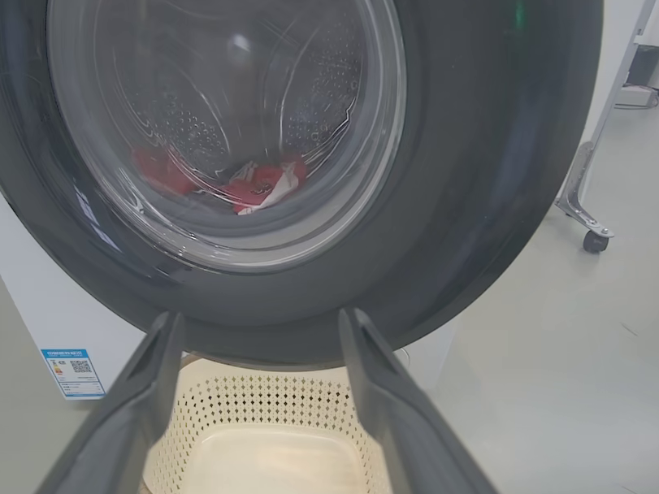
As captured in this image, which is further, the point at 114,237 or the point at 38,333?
the point at 38,333

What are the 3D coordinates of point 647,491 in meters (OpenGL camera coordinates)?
(0.411, -0.317, -0.550)

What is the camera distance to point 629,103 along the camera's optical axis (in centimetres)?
249.0

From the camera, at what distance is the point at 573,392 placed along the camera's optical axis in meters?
0.69

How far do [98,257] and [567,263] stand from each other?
102.4 cm

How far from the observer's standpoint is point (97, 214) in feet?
1.22

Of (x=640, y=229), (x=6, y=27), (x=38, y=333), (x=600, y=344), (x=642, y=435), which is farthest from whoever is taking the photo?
(x=640, y=229)

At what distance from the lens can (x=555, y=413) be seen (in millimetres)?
649

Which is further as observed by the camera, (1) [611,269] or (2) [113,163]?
(1) [611,269]

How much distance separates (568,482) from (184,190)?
619mm

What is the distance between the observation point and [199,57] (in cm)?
40.4

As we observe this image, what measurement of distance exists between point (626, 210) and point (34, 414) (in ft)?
5.17

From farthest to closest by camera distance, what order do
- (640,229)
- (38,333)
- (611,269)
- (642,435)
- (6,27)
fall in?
1. (640,229)
2. (611,269)
3. (642,435)
4. (38,333)
5. (6,27)

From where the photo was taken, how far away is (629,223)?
1.25 metres

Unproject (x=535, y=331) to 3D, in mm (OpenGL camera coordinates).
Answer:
(381, -160, -815)

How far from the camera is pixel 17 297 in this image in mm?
428

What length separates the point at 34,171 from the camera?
336 millimetres

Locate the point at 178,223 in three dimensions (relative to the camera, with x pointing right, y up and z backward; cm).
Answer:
(-16.6, 2.6, -42.3)

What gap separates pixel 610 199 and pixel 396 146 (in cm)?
129.0

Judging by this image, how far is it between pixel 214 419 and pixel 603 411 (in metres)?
0.59

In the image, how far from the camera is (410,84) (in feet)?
1.19

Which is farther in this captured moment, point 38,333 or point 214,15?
point 38,333

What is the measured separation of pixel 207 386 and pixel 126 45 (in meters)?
0.41
